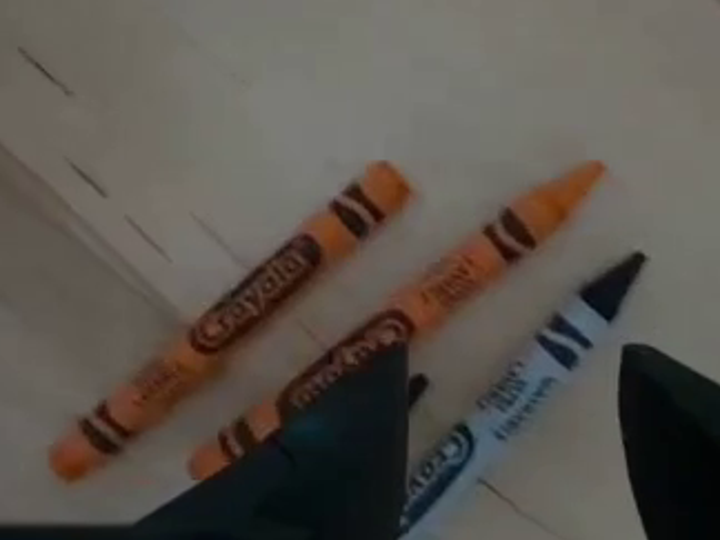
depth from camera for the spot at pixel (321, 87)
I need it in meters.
0.137
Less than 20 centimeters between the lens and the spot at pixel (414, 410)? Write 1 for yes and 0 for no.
1
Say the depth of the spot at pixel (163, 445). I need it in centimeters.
14.4
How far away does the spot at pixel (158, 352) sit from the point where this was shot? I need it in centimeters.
14.3
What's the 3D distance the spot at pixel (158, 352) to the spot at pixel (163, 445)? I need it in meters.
0.018
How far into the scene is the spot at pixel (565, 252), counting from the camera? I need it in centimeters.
13.0
